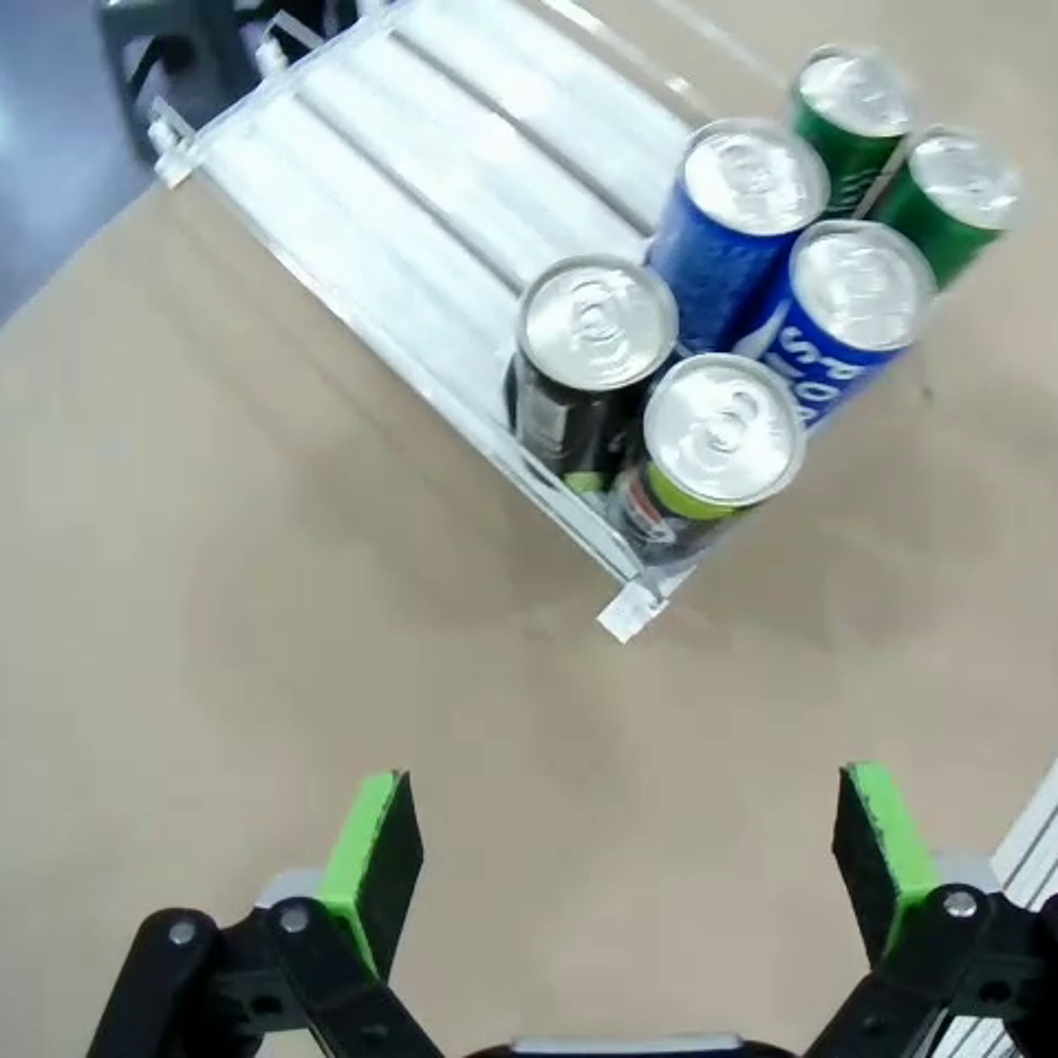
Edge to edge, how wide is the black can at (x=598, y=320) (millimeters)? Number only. 46
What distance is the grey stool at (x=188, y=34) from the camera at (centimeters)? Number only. 103.3
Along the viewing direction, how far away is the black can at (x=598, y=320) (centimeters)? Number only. 25.3
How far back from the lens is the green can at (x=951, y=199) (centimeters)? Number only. 26.7
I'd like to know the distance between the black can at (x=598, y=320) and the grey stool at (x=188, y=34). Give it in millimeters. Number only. 1355
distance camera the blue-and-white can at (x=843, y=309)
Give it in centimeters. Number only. 24.9
